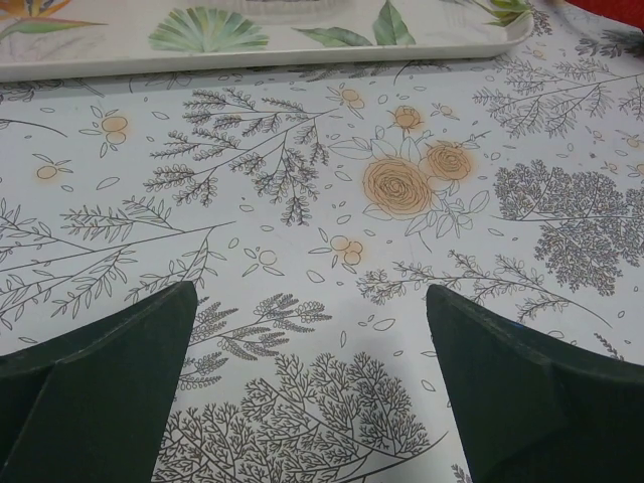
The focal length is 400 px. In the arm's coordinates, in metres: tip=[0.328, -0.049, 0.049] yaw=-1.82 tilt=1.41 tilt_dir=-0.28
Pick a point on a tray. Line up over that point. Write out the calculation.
Tray: pixel (52, 39)
Where the gripper would land: (299, 320)
Offset right in the image ≈ -0.148 m
Offset up in the image ≈ 0.155 m
Image right, in the arm's axes = (cos(yaw), sin(yaw)) = (cos(-1.82), sin(-1.82)) = (-0.247, -0.969)
Image up, in the arm's axes = (-sin(yaw), cos(yaw)) = (0.969, -0.247)
Move = offset right × image right + offset up × image up = -0.148 × (-0.247, -0.969) + 0.155 × (0.969, -0.247) = (0.187, 0.105) m
Goal = tip + move = (0.328, -0.049) + (0.187, 0.105) = (0.515, 0.056) m
Length of the move = √(0.187² + 0.105²) = 0.214 m
Lined up before moving (within 0.02 m)? 0.214 ≥ 0.02, so no
